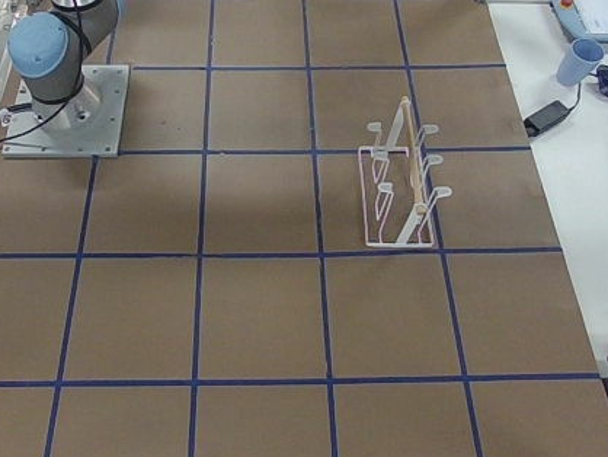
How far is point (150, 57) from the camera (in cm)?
131.2
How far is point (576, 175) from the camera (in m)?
1.232
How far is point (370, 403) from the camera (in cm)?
92.5
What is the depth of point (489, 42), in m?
1.335
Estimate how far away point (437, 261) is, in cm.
105.2
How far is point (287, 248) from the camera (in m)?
1.069
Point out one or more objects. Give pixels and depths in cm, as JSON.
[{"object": "white wire cup rack", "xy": [399, 200], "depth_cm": 111.3}, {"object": "black power adapter", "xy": [550, 114], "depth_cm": 128.9}, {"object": "blue cup on desk", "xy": [584, 54], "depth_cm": 130.2}]
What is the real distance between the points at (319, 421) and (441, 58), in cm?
87.3
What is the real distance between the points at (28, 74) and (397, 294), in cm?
83.1
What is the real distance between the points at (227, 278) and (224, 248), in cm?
6.3
